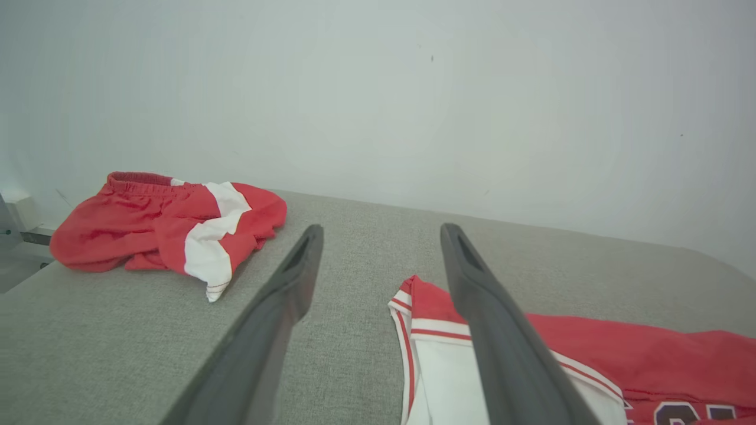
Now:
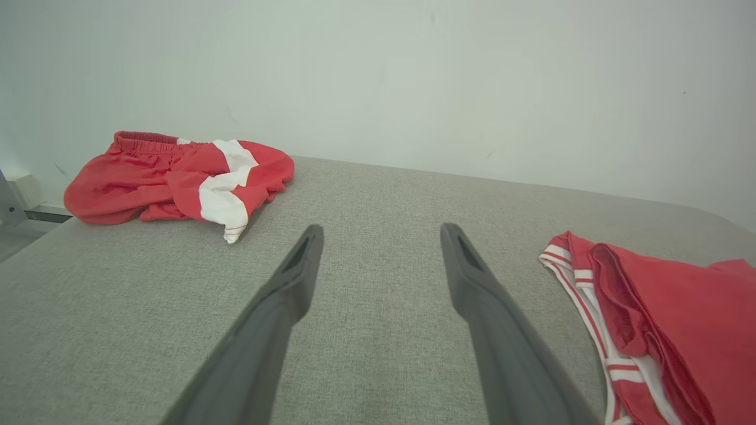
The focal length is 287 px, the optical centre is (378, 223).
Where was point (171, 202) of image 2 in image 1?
[156, 252]
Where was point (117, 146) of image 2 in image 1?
[109, 187]
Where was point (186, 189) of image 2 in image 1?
[172, 239]
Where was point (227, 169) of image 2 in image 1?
[217, 213]
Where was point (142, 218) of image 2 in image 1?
[126, 267]
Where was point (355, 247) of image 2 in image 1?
[341, 306]
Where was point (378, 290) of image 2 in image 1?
[361, 360]
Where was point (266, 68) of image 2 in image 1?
[267, 103]
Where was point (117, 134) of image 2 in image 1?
[110, 176]
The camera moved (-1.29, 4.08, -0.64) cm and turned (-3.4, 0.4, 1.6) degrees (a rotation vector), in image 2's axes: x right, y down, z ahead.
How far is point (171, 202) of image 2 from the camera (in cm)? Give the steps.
In image 1: (156, 252)
Lens distortion: small
Corrected for the turn = (156, 252) rotated by (3.4, -0.4, -1.6) degrees = (155, 241)
Disparity in y = 241 - 202 = 39 px
Pixels from centre = 241 - 223 = 18 px
Depth = (focal length * move down - pixels from centre * move ahead) / disparity = (287 * 4.08 - 18 * (-0.64)) / 39 = (1170.96 - (-11.52)) / 39 = 1182.48 / 39 = 30.3 cm
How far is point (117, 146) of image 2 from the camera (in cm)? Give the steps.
In image 1: (109, 187)
Lens distortion: too large to triangulate
Depth ~ 35.2 cm
